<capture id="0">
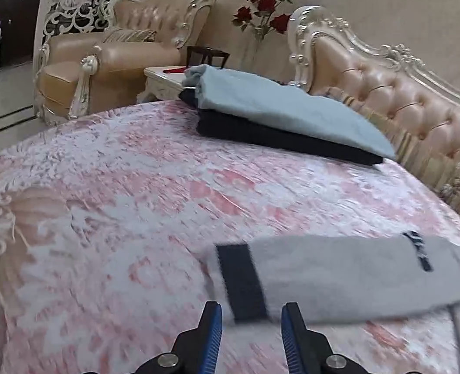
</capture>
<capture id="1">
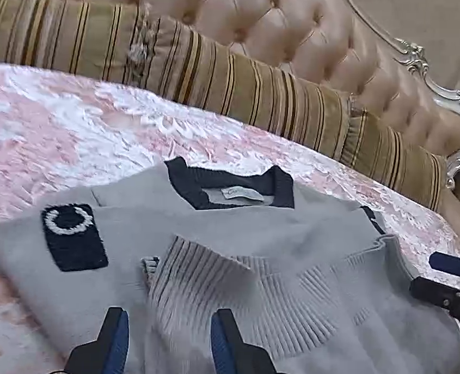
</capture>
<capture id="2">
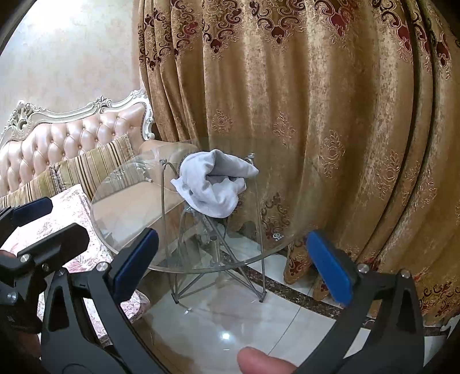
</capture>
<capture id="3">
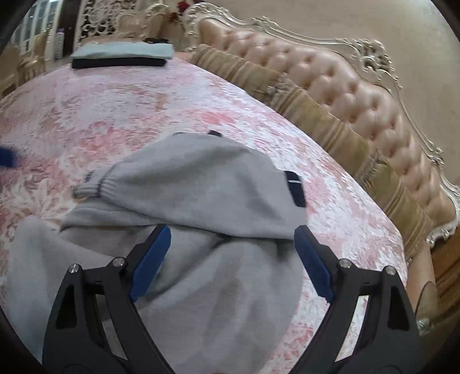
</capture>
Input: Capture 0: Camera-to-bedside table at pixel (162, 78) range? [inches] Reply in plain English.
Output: The bedside table at pixel (162, 78) sits about 44.7 inches away.
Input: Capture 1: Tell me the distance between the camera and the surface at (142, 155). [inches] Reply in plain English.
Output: Maybe 11.3 inches.
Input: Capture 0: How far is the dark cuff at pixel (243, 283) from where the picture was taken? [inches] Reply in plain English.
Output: Its depth is about 7.5 inches.
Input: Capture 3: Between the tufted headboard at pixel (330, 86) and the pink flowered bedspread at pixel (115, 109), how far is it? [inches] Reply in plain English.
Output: Estimated: 33.8 inches.
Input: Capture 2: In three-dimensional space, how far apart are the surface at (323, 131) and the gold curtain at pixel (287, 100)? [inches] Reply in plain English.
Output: Somewhere around 8.7 inches.
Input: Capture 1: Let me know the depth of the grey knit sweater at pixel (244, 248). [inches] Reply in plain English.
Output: I'd say 8.5 inches.
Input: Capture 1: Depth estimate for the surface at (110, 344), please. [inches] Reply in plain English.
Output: That's 3.4 inches.
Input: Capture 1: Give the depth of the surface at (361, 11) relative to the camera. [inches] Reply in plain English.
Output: 39.5 inches, roughly.
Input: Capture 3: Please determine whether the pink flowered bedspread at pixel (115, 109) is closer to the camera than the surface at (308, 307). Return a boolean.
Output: False
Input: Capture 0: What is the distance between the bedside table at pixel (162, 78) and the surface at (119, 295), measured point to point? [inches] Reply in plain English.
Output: Best guess: 45.5 inches.
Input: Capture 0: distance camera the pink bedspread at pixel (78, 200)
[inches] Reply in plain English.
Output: Somewhere near 8.5 inches.
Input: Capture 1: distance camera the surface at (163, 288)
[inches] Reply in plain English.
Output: Its depth is about 5.9 inches.
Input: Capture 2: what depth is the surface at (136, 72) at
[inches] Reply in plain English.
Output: The surface at (136, 72) sits about 45.0 inches away.
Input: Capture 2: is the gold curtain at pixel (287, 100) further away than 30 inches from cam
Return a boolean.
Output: False
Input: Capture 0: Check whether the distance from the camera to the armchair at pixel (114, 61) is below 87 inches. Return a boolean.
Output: True
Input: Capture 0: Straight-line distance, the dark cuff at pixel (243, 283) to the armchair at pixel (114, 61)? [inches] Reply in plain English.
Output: approx 50.4 inches
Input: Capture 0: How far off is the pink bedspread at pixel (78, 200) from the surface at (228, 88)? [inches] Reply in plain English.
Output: Somewhere around 9.8 inches.
